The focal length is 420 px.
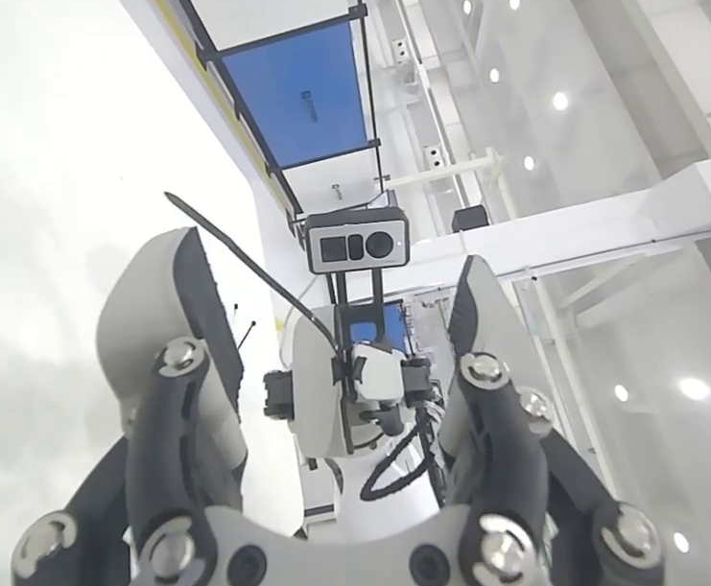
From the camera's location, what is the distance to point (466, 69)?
4763 mm

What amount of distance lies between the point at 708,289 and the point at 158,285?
414.0 cm

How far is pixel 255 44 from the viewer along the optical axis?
1.825 meters

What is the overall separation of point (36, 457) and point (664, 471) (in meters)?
4.900

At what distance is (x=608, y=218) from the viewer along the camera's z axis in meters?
3.023

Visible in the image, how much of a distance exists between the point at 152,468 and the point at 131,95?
41.8 cm

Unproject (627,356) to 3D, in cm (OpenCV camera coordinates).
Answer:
(245.5, 51.6, 415.9)

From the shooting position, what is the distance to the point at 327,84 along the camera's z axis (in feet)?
6.969

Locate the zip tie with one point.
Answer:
(257, 269)

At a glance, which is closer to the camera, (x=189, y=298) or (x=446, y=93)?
(x=189, y=298)

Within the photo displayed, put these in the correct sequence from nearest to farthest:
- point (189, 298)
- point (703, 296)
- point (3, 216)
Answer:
point (189, 298)
point (3, 216)
point (703, 296)

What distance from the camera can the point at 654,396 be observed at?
3.949 metres

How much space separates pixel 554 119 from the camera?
157.56 inches

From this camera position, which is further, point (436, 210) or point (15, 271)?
point (436, 210)

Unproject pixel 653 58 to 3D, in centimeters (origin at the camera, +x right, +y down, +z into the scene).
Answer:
(228.6, -183.6, 321.2)

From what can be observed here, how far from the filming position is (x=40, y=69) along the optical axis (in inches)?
10.24

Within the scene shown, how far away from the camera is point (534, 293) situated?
15.609 feet

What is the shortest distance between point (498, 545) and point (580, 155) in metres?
4.549
